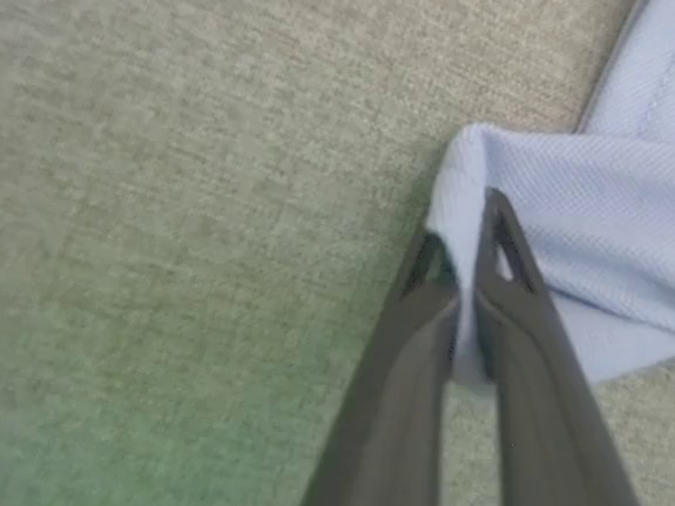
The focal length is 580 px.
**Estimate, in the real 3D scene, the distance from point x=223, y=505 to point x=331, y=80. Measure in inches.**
2.9 in

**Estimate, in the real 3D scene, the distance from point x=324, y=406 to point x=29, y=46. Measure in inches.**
2.9 in

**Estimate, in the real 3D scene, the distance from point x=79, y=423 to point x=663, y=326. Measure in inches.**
4.2 in

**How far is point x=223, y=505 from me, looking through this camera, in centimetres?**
10.6 cm

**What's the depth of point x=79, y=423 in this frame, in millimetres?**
100 mm

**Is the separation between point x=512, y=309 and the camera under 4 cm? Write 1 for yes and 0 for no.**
0

